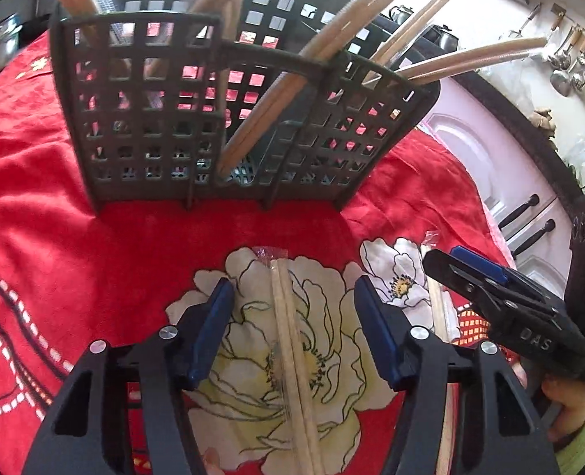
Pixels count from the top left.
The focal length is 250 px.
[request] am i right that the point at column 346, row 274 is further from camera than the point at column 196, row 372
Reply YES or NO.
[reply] YES
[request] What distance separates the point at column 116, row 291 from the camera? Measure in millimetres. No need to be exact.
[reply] Estimated at 96mm.
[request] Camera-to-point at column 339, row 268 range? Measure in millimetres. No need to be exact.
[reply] It's 153mm away.
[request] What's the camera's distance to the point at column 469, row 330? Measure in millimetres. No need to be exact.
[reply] That's 162mm.
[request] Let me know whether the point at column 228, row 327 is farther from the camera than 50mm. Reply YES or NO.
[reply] YES
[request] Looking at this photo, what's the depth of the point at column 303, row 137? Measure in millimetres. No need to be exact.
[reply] Depth: 121mm.
